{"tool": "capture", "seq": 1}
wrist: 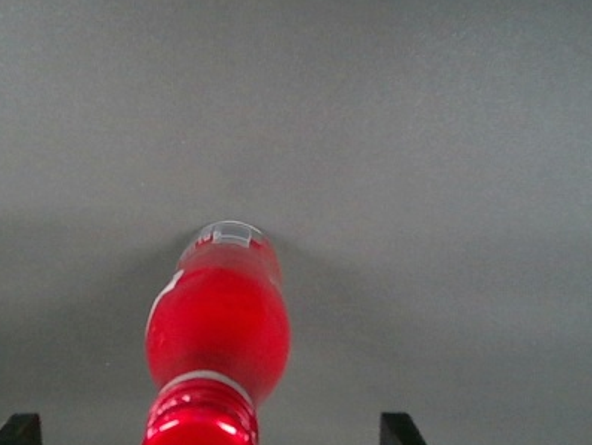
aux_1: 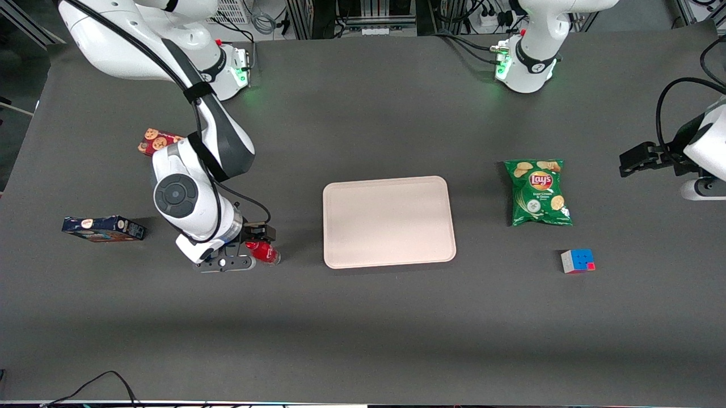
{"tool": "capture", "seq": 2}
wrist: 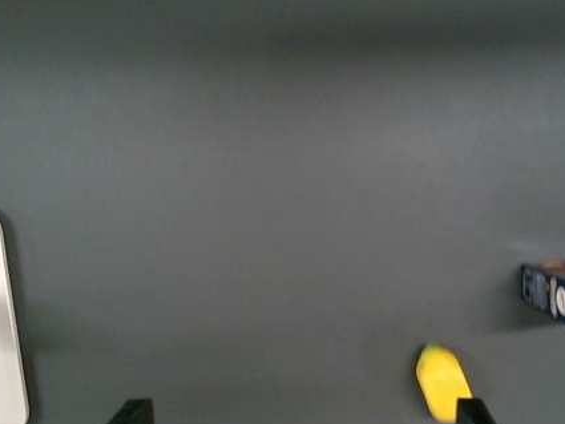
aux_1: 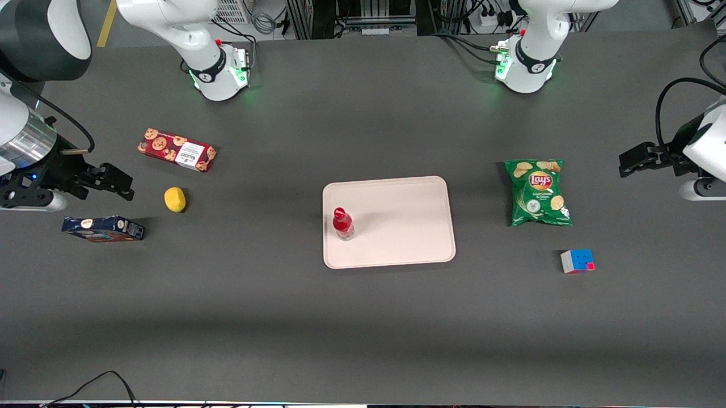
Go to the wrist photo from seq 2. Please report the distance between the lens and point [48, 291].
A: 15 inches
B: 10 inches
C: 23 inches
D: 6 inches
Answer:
C: 23 inches
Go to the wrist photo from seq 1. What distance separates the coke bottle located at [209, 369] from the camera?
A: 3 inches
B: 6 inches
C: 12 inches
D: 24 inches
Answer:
B: 6 inches
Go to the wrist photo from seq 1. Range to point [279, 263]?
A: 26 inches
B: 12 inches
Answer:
B: 12 inches
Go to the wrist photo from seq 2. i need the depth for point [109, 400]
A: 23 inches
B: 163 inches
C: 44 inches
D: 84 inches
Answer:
A: 23 inches
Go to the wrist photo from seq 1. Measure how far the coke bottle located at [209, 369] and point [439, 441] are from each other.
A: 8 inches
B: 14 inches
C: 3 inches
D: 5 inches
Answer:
A: 8 inches
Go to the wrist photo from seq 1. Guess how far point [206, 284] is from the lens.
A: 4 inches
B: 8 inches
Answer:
B: 8 inches
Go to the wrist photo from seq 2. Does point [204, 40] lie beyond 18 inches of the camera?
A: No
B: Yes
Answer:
B: Yes
